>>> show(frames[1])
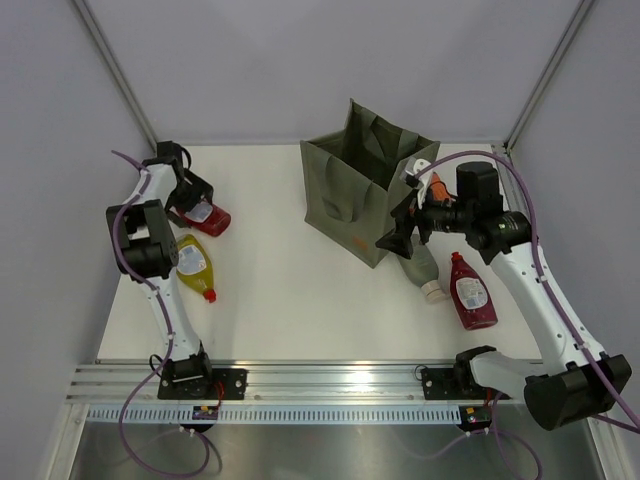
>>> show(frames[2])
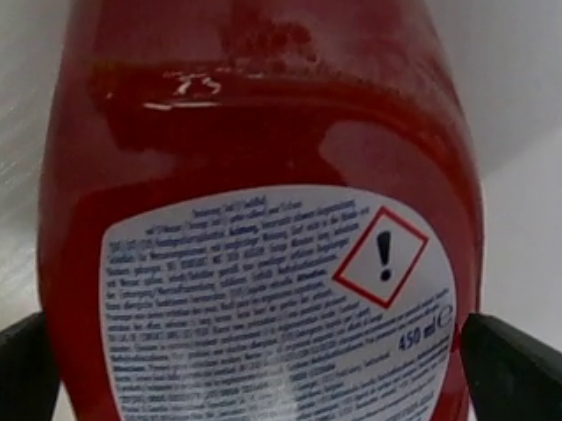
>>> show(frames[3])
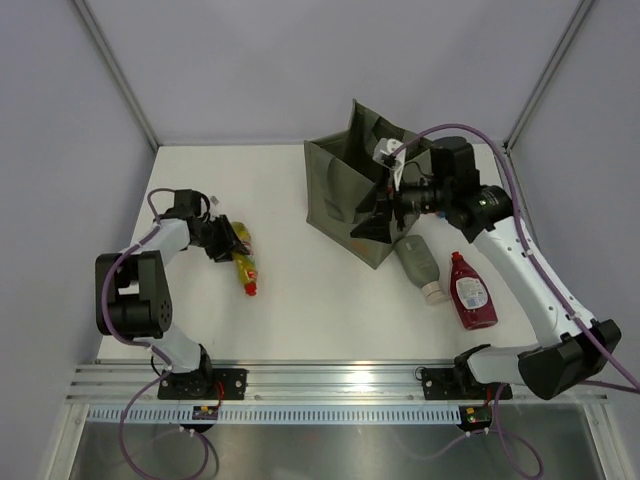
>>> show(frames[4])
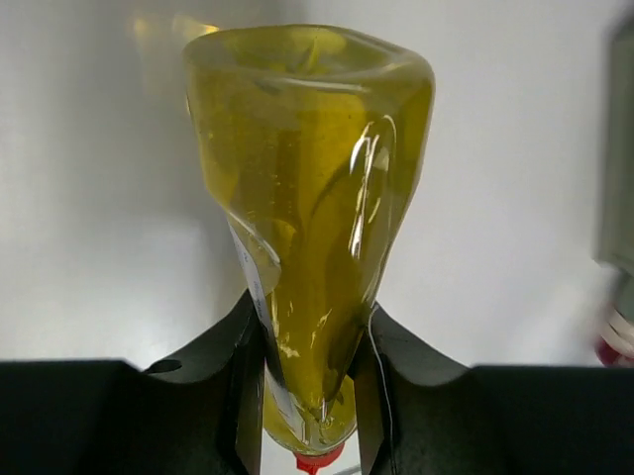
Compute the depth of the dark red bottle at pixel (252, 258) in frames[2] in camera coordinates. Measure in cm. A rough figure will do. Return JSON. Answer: {"answer_cm": 11}
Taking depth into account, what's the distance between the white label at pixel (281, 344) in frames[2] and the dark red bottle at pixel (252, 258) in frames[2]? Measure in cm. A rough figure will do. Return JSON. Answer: {"answer_cm": 2}
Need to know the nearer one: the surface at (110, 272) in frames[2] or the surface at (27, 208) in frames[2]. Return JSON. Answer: {"answer": "surface at (110, 272) in frames[2]"}
